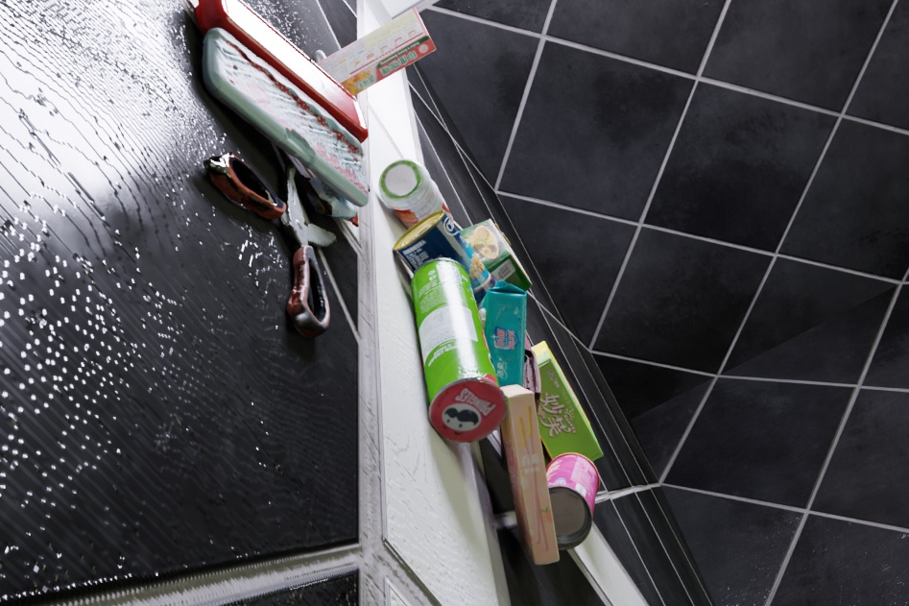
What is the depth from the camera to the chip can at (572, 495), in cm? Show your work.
Edges: (564, 453), (579, 544)
Physical size across the view ~ 11.0 cm
Apparent size = sqrt((579 - 564)**2 + (544 - 453)**2) = 92 px
Focal length ~ 880 px
Depth = focal length * physical size / apparent size = 880 * 11.0 / 92 = 105.2 cm
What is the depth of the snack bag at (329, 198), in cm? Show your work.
Edges: (304, 184), (358, 225)
Physical size across the view ~ 6.3 cm
Apparent size = sqrt((358 - 304)**2 + (225 - 184)**2) = 68 px
Depth = focal length * physical size / apparent size = 880 * 6.3 / 68 = 81.5 cm
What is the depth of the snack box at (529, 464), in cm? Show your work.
Edges: (512, 385), (542, 565)
Physical size across the view ~ 17.5 cm
Apparent size = sqrt((542 - 512)**2 + (565 - 385)**2) = 182 px
Depth = focal length * physical size / apparent size = 880 * 17.5 / 182 = 84.6 cm
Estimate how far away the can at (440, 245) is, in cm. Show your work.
Edges: (422, 219), (478, 301)
Physical size across the view ~ 11.8 cm
Apparent size = sqrt((478 - 422)**2 + (301 - 219)**2) = 99 px
Depth = focal length * physical size / apparent size = 880 * 11.8 / 99 = 104.9 cm
